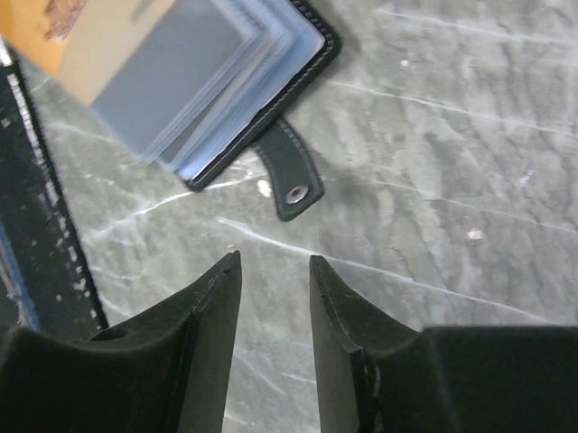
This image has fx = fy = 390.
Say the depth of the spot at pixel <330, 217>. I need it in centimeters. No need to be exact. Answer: Approx. 18 cm
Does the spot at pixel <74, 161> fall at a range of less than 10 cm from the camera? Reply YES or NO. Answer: NO
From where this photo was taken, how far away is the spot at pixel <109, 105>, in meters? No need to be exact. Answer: Approx. 0.16 m
